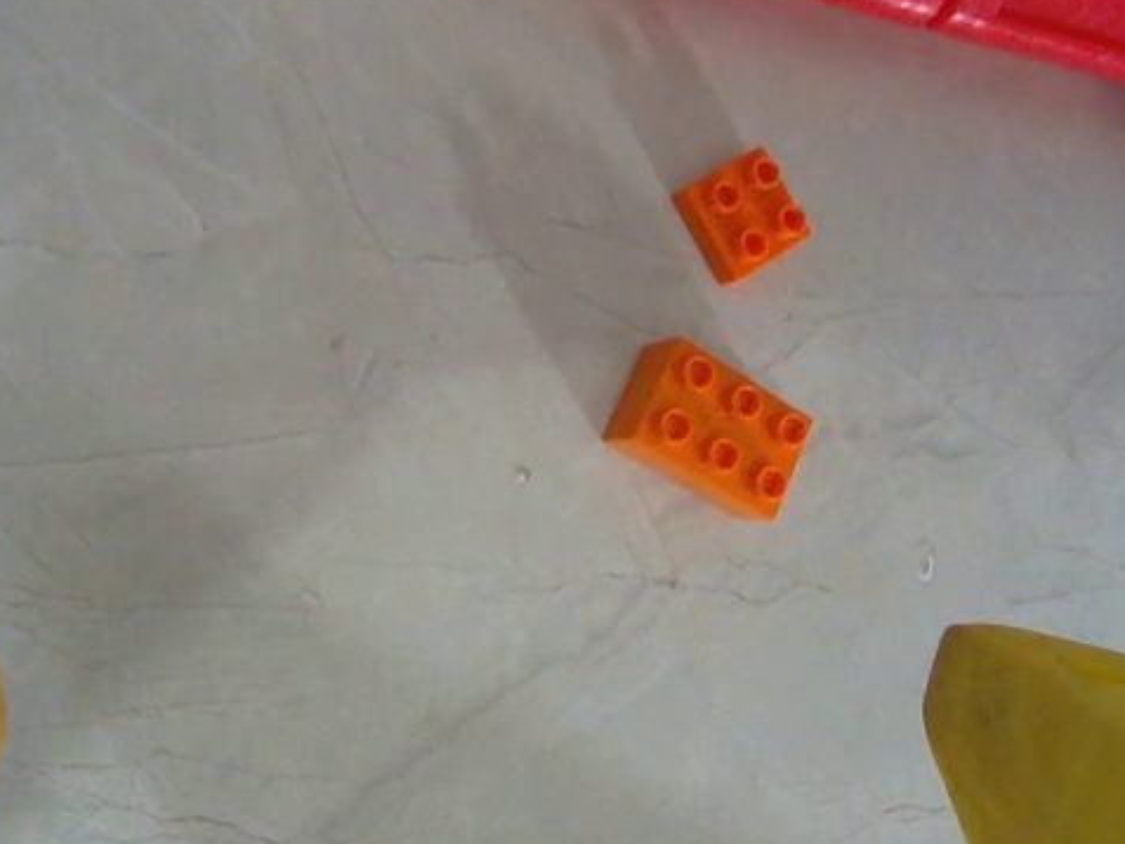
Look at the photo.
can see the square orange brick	yep
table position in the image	column 67, row 232
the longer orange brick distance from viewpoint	24.8 cm
